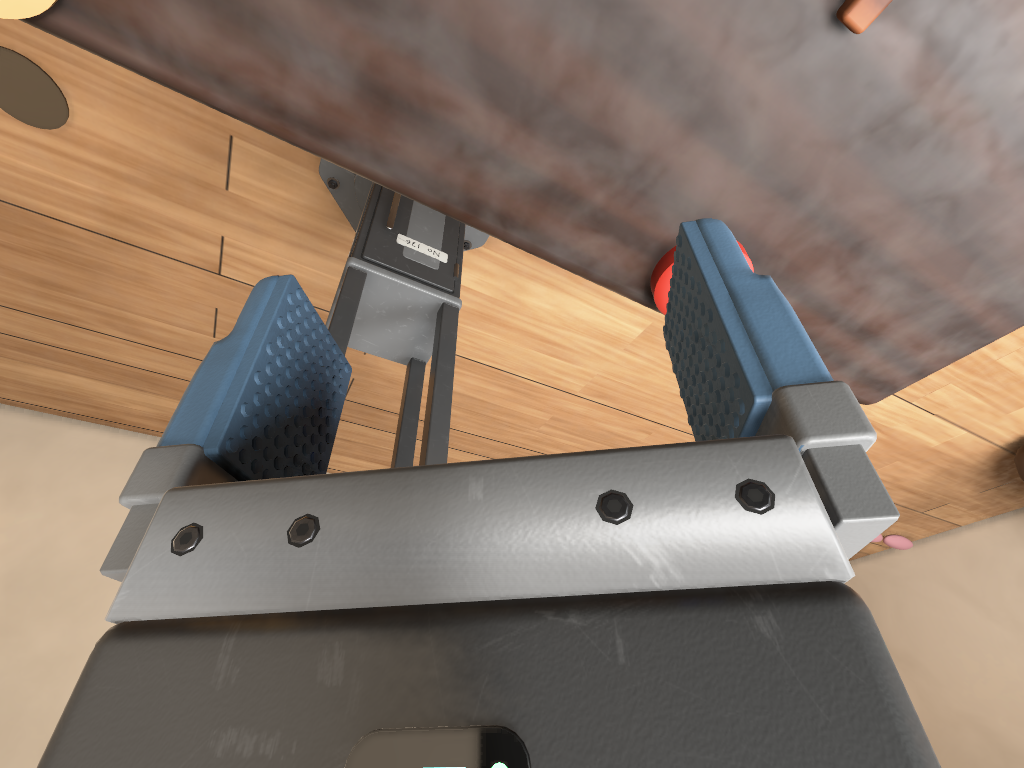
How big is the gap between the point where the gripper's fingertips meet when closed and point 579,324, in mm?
1267

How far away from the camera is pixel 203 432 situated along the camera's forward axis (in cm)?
8.9

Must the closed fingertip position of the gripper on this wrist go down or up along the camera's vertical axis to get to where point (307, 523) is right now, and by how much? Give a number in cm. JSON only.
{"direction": "down", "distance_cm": 4.1}

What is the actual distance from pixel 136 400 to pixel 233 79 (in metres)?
1.791

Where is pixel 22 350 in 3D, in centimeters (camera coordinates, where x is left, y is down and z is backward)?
(146.3, -10.0, -141.9)

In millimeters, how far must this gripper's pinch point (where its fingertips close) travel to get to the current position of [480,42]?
188

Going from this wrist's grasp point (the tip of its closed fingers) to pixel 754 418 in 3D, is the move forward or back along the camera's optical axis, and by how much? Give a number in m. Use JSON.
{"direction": "back", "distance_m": 0.048}

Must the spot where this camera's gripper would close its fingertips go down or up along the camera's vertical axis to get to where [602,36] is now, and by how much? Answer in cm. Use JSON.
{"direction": "up", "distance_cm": 15.4}

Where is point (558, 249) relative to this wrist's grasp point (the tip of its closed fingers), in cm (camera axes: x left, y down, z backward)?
(-3.9, -7.5, -20.9)

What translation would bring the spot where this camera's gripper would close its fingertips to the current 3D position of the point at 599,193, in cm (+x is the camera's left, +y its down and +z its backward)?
(-6.2, -10.1, -17.6)

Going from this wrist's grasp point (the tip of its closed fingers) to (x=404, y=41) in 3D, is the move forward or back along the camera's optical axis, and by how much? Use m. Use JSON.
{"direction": "forward", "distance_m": 0.110}

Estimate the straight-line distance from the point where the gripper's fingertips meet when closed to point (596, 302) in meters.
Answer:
1.217

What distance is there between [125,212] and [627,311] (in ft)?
4.069

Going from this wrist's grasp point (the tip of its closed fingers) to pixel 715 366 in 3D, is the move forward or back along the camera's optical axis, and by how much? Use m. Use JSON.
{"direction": "back", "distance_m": 0.036}

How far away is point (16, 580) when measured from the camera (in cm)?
140.3

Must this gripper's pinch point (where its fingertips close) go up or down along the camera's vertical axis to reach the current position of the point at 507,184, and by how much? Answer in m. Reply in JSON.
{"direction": "up", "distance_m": 0.105}

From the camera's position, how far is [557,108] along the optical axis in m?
0.265

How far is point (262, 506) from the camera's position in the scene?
7.0 cm

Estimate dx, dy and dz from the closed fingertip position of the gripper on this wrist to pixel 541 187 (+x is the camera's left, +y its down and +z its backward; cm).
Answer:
(-2.4, -10.3, -17.2)

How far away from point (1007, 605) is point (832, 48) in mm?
3428
